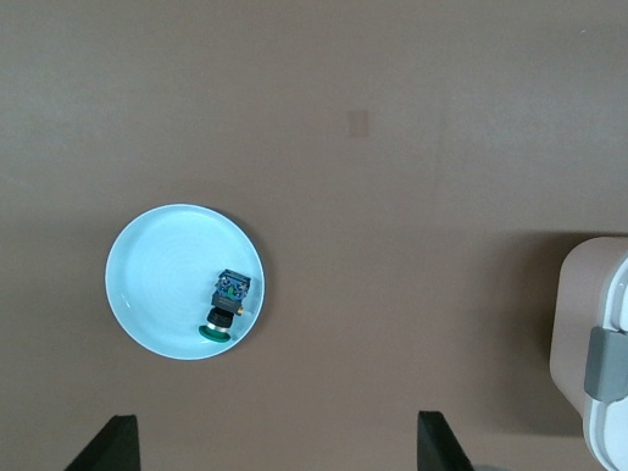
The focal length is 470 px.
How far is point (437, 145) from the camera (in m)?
0.528
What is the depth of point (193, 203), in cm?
54.4
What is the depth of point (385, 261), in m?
0.550
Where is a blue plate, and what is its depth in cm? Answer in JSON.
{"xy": [167, 259], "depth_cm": 55.3}
